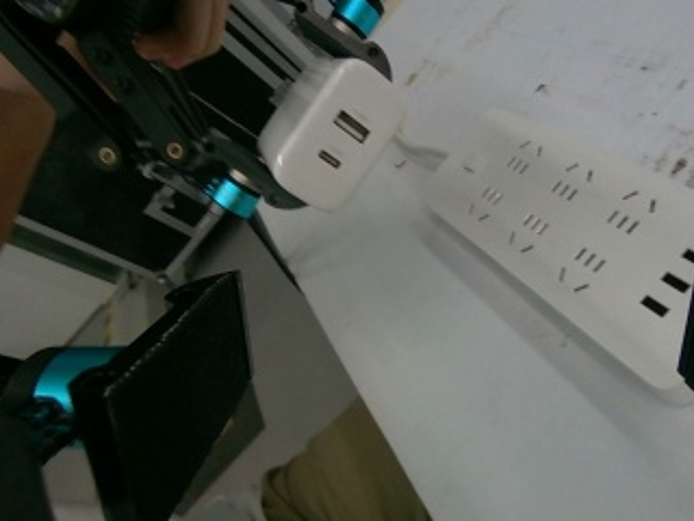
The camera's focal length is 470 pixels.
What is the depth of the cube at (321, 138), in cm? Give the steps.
True size ≈ 4.7 cm
Edges: (285, 190), (372, 68)
Apparent size = √((372 - 285)² + (190 - 68)²) = 150 px
Depth = focal length × true size / apparent size = 470 × 4.7 / 150 = 14.7 cm
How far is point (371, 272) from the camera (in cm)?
38.7
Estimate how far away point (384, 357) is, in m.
0.338
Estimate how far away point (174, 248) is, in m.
2.265
